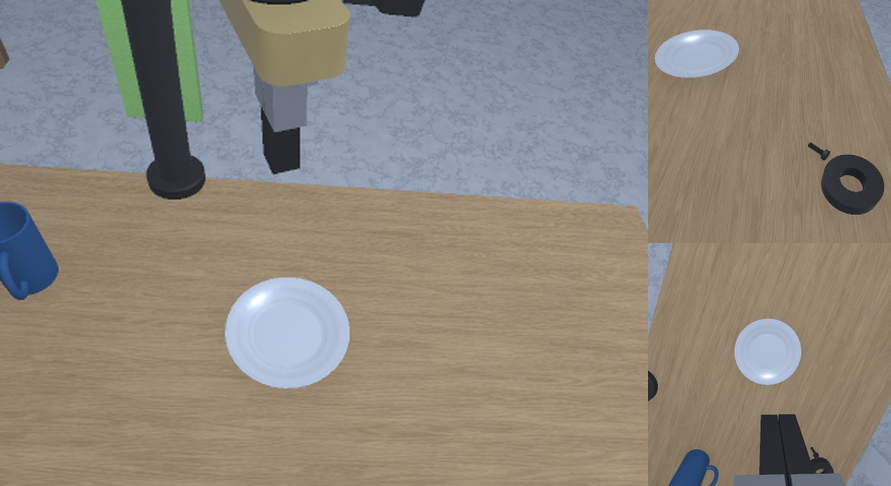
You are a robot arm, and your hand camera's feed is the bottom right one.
Question: How far back from the lens is the point at (773, 306)? Roughly is fine.
Answer: The distance from the camera to the point at (773, 306) is 40 cm.

Question: How far back from the lens is the point at (731, 423)? Roughly is fine.
Answer: From the viewpoint of this photo, the point at (731, 423) is 46 cm away.

Question: What is the depth value of the point at (812, 311)? Roughly is fine.
Answer: The distance between the camera and the point at (812, 311) comes out to 41 cm.

Question: Quick one: depth of the plate at (767, 351)? Roughly is fine.
Answer: The plate at (767, 351) appears at a camera distance of 42 cm.

Question: distance from camera to the mug at (689, 480)? Roughly is fine.
Answer: In camera coordinates, the mug at (689, 480) has a depth of 39 cm.

